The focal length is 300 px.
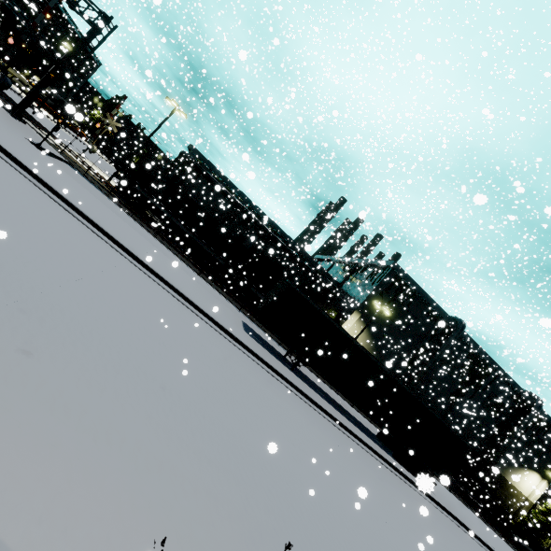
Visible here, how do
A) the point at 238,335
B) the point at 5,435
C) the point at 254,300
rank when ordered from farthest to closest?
the point at 254,300, the point at 238,335, the point at 5,435

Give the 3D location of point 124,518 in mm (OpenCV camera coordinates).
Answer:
(-1612, 2591, 3174)

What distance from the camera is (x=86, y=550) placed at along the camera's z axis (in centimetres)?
267

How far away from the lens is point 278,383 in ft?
44.2

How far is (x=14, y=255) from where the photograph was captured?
226 inches

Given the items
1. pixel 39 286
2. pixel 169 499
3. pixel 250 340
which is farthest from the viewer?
pixel 250 340

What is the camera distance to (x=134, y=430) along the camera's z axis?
4334 millimetres

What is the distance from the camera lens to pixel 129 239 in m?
13.6

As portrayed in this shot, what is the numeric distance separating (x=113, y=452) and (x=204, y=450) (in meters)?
1.85

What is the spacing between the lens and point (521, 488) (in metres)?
45.8

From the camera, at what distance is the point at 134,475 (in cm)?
369

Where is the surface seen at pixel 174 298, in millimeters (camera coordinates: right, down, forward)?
(-4164, 933, 12113)

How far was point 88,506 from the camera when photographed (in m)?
2.98

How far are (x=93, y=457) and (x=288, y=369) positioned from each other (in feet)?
45.0

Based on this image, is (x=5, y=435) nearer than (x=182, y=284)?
Yes

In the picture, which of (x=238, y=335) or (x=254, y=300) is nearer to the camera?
(x=238, y=335)

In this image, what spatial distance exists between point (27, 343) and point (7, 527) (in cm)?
247

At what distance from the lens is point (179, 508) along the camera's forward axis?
3.82 m

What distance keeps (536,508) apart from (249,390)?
63.5 meters

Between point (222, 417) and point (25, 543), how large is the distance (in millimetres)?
4555

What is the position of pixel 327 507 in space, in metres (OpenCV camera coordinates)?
(1.18, 5.34, 7.02)

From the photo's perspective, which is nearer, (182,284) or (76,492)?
(76,492)

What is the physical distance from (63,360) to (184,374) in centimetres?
298
